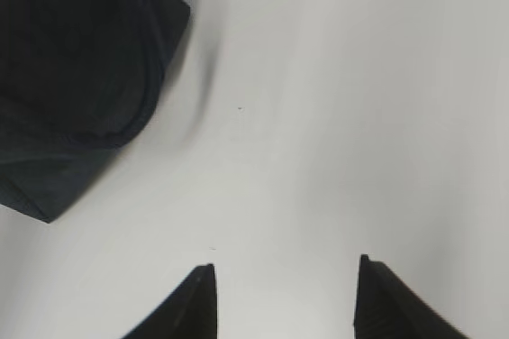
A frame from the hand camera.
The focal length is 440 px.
> Tell me how the hand must move, in its own frame, to be at the bag at (85, 62). Use meters. Count right and down and forward as positive.
(-0.127, -0.035, 0.204)
